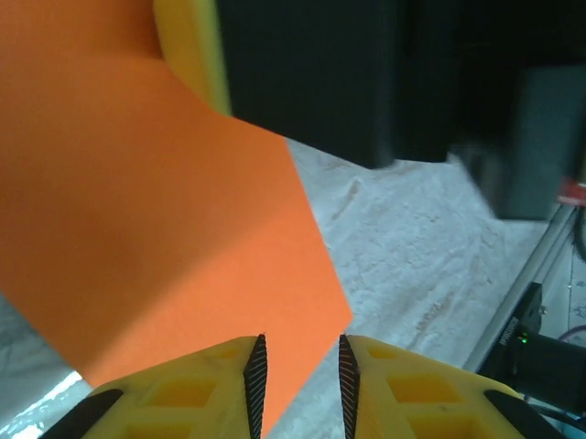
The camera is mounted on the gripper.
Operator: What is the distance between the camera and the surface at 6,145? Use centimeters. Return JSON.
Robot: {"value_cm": 8.0}
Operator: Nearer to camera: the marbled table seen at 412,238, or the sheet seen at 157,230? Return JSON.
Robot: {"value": "sheet"}
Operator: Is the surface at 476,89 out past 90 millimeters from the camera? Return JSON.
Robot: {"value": false}
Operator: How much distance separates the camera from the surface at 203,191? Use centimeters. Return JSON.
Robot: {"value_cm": 11.5}
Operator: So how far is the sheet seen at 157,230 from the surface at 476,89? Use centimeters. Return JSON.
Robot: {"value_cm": 8.9}
